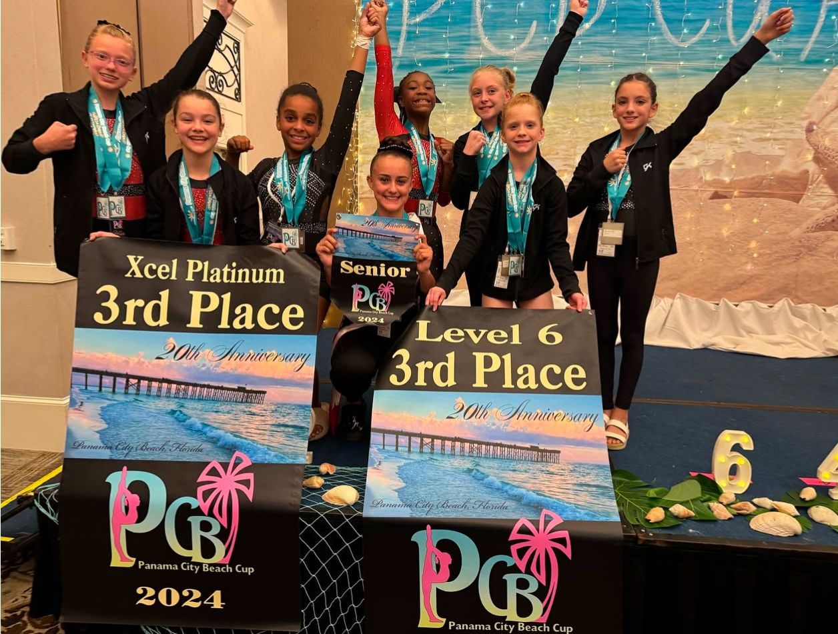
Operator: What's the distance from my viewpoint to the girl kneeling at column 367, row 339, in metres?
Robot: about 2.567 metres
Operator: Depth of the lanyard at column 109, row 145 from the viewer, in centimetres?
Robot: about 245.5 centimetres
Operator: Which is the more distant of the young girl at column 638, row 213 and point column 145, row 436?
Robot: the young girl at column 638, row 213
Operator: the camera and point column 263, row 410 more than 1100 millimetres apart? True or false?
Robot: true
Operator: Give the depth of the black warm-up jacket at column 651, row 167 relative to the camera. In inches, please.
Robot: about 105.4 inches
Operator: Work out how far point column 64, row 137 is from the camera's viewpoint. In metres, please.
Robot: about 2.350 metres
